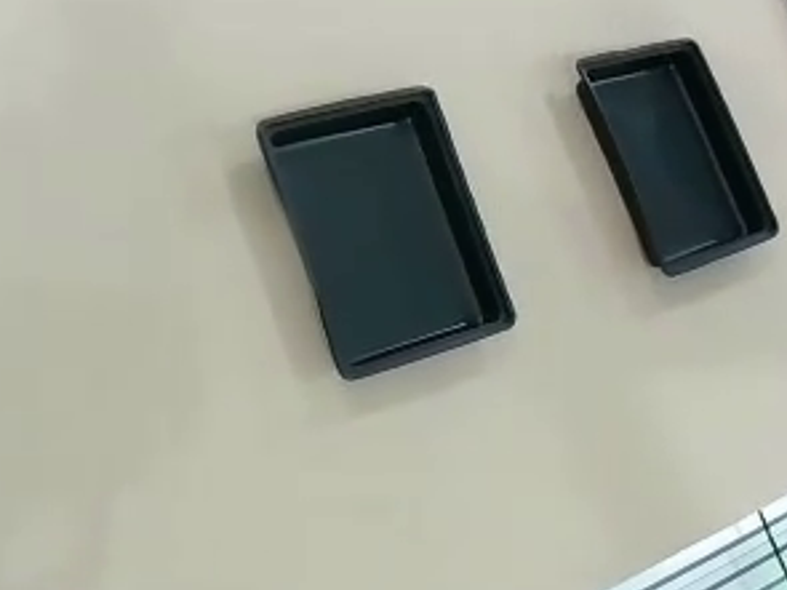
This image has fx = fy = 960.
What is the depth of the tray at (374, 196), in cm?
70.3
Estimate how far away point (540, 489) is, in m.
0.703
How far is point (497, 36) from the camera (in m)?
0.738
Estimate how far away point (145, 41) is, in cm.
64.0
